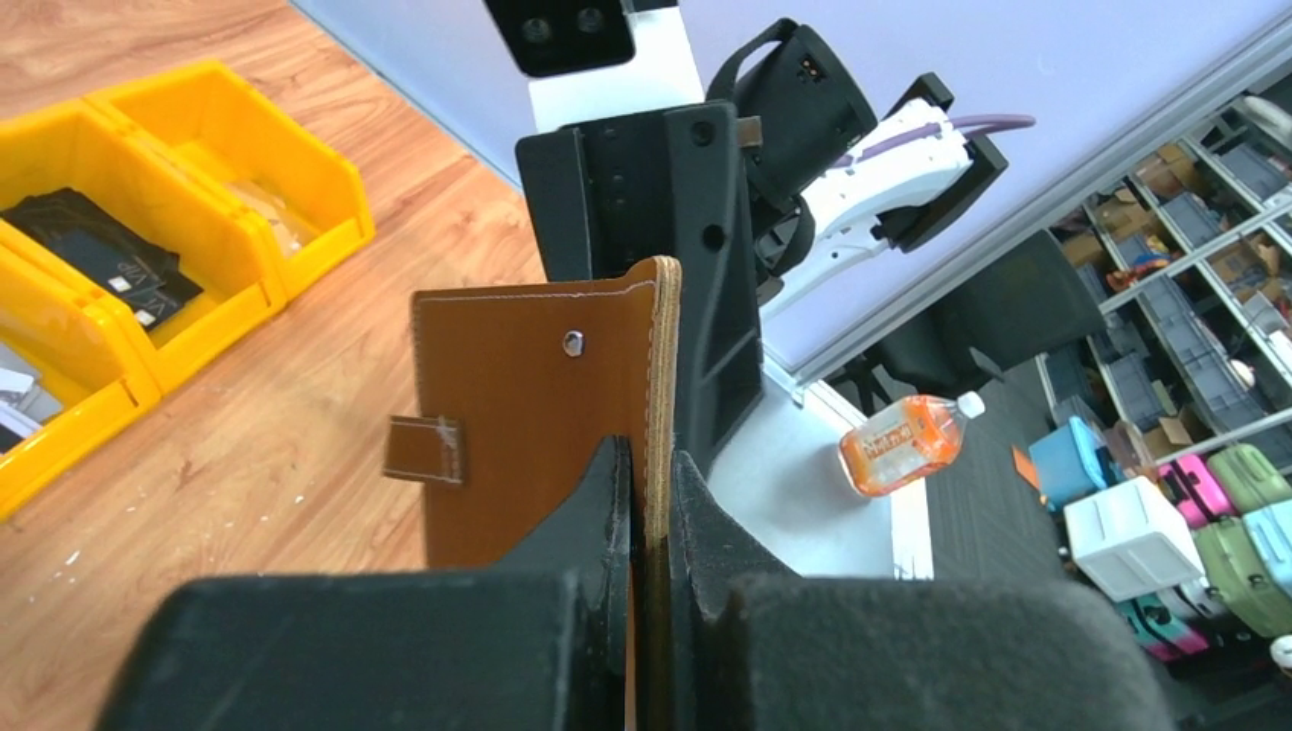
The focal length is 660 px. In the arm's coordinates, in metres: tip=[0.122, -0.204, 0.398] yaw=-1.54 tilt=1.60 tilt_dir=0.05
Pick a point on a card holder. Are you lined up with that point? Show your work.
Card holder: at (544, 358)
Going straight down, the gripper lands: below the image
Offset right in the image ≈ -0.024 m
Offset up in the image ≈ 0.028 m
Image right, in the arm's axes = (cos(yaw), sin(yaw)) = (cos(-1.54), sin(-1.54)) = (0.031, -1.000)
Image up, in the arm's axes = (-sin(yaw), cos(yaw)) = (1.000, 0.031)
Move = offset right * image right + offset up * image up = -0.024 * (0.031, -1.000) + 0.028 * (1.000, 0.031) = (0.027, 0.025) m
Target = tip + move = (0.122, -0.204) + (0.027, 0.025) = (0.149, -0.179) m
Distance to move = sqrt(0.027^2 + 0.025^2) = 0.037 m
Lined up (within 0.02 m)? 0.037 >= 0.02, so no
